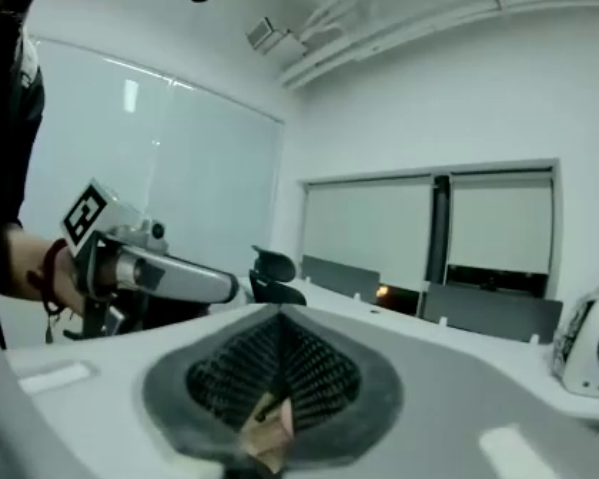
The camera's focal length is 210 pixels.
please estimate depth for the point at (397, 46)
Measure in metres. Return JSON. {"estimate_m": 1.42}
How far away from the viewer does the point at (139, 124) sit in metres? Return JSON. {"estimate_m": 1.21}
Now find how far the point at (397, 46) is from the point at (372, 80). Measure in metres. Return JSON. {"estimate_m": 0.42}
